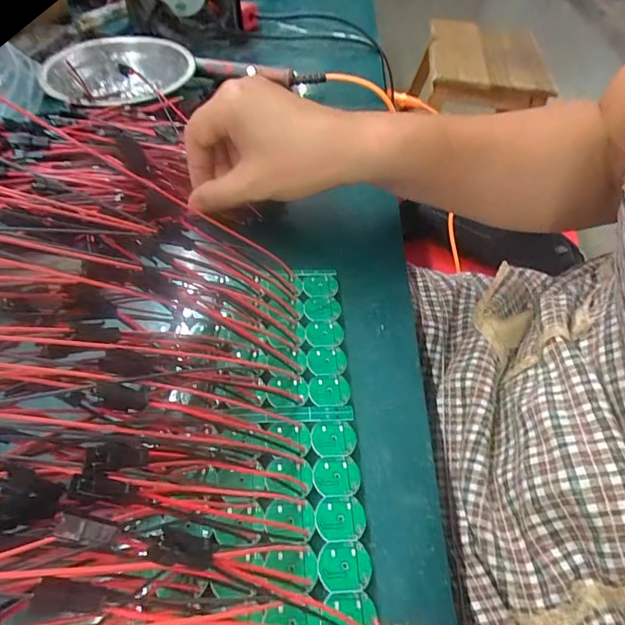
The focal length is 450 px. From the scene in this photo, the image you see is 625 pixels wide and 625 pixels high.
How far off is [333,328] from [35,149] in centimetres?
22.6

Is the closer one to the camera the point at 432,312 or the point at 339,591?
the point at 339,591

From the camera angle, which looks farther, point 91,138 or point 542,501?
point 91,138

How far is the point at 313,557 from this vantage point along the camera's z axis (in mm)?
189

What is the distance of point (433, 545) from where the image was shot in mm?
201

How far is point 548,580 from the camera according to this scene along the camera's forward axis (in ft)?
0.747

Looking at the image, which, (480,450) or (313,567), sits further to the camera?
(480,450)

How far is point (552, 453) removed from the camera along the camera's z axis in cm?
24.4

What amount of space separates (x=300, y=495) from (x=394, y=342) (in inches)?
4.27

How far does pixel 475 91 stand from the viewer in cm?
100.7

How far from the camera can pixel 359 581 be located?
0.184m

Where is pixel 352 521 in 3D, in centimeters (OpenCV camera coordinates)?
(1.7, 9.2, 19.8)

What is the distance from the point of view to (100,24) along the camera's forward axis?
1.548 ft

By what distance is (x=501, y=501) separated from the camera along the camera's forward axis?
26.7 cm

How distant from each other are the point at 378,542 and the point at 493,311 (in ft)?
0.696

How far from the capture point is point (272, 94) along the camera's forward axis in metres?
0.276

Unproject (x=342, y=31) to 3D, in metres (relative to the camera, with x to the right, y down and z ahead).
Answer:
(0.035, -0.335, 0.540)

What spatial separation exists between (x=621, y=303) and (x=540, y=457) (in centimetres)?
9.3

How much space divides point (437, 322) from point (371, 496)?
16.7cm

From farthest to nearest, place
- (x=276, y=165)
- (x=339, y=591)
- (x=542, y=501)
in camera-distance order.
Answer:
(x=276, y=165), (x=542, y=501), (x=339, y=591)

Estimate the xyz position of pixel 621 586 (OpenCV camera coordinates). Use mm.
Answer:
(140, 124, 205)

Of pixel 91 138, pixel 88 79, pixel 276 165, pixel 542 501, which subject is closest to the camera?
pixel 542 501

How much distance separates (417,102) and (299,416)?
518 mm
